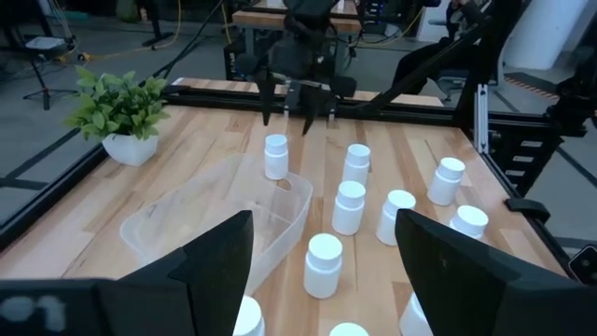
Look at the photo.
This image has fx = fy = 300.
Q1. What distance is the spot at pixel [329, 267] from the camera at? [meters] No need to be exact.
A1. roughly 0.31 meters

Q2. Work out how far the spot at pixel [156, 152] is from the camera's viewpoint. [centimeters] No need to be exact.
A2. roughly 58 centimeters

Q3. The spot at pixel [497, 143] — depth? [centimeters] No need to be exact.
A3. roughly 74 centimeters

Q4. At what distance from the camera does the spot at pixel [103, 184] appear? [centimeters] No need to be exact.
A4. roughly 49 centimeters

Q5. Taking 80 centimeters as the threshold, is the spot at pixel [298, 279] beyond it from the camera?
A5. nope

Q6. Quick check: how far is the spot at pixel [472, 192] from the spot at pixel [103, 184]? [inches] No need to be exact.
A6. roughly 24 inches

